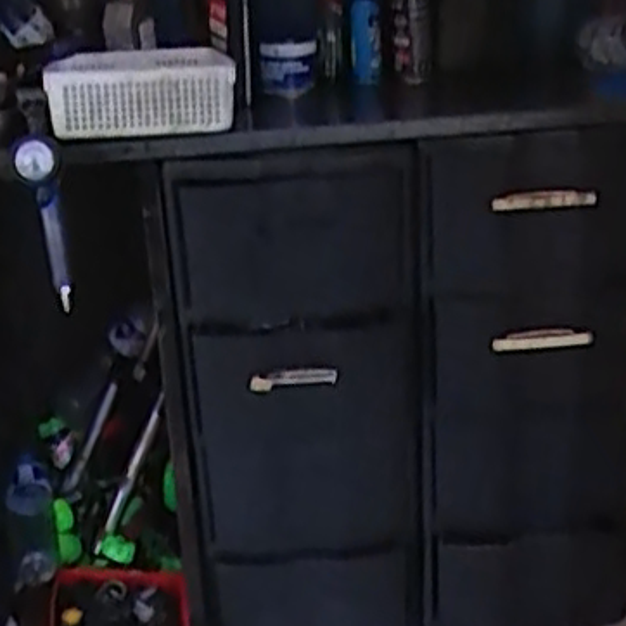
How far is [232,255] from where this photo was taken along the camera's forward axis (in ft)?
4.35

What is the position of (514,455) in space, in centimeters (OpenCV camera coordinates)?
(29.3, 20.7, 146.8)

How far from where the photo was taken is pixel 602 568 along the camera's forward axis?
1.54 metres

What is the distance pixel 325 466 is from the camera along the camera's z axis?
141.6 centimetres

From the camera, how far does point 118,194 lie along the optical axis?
132.5 centimetres

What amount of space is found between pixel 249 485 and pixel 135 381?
0.38 meters

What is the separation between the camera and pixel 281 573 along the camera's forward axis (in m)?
1.51

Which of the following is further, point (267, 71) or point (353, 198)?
point (267, 71)

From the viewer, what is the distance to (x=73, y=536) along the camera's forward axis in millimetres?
1663

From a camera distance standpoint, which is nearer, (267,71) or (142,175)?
(142,175)

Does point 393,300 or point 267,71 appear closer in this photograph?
point 393,300

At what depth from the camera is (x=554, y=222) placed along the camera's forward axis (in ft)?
4.35

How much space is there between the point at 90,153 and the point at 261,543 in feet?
2.03

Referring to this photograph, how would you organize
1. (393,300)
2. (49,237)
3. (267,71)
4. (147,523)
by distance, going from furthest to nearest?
1. (147,523)
2. (267,71)
3. (393,300)
4. (49,237)

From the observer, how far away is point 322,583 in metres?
1.52

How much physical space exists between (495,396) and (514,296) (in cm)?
15.9

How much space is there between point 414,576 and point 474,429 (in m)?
0.26

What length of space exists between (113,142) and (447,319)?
514 mm

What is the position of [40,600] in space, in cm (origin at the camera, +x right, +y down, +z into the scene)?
(-44.4, 46.8, 164.2)

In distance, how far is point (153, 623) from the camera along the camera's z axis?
1.53 m

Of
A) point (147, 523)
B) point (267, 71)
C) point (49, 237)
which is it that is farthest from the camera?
point (147, 523)

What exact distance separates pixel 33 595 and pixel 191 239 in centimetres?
71.8

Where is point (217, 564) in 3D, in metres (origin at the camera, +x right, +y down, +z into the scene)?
(-0.143, 0.372, 1.498)
